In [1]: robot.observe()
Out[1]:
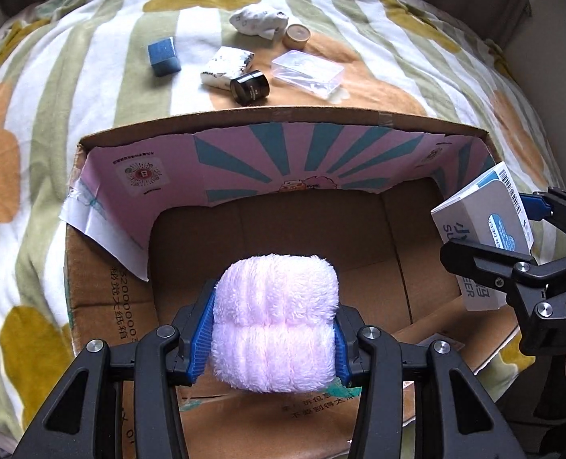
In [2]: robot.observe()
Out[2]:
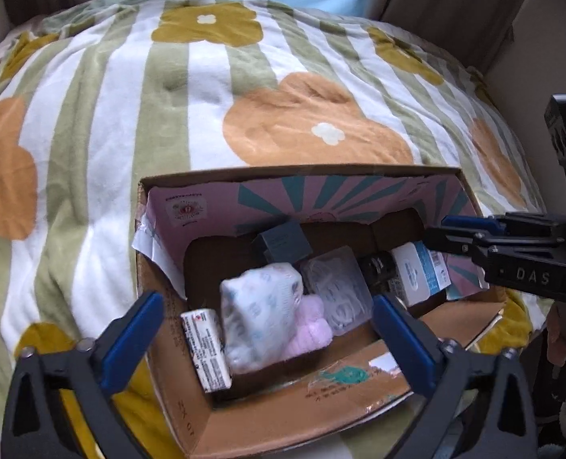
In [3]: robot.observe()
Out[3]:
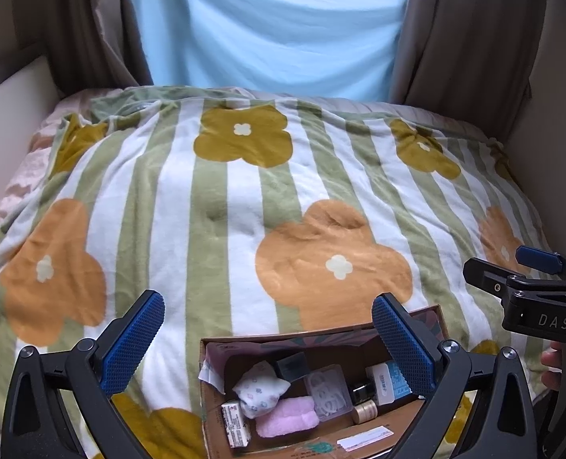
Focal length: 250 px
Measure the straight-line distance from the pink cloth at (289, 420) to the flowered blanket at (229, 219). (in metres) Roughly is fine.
0.36 metres
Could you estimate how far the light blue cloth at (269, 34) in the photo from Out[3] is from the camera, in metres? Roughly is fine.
0.77 metres
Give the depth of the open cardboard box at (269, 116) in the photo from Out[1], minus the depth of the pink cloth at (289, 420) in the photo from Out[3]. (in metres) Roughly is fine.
-0.12 metres
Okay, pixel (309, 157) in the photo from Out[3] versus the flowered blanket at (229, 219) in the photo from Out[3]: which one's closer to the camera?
the flowered blanket at (229, 219) in the photo from Out[3]
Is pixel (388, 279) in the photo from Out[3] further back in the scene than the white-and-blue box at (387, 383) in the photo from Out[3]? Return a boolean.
true
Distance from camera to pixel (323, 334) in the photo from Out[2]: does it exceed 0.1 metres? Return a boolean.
true
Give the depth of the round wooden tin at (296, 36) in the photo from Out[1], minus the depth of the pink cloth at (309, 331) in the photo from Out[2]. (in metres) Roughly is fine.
0.08 metres
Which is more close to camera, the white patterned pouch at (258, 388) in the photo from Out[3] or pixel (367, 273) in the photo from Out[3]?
the white patterned pouch at (258, 388) in the photo from Out[3]
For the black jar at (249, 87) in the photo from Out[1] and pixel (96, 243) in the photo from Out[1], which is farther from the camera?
the black jar at (249, 87) in the photo from Out[1]
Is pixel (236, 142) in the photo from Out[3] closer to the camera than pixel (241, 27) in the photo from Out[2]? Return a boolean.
false
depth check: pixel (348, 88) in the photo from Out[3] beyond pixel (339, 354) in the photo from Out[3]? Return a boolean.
true
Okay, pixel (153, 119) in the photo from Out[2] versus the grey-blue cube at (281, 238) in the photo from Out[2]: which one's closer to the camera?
the grey-blue cube at (281, 238) in the photo from Out[2]
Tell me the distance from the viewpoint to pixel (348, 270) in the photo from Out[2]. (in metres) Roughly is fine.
0.23 metres
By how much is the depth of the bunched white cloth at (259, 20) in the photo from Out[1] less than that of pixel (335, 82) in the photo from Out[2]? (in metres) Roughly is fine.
0.10 metres
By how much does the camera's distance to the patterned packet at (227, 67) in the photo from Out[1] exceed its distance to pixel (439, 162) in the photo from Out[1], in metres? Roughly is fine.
0.04 metres
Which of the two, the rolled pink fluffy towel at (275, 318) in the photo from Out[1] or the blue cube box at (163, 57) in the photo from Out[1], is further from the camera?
the blue cube box
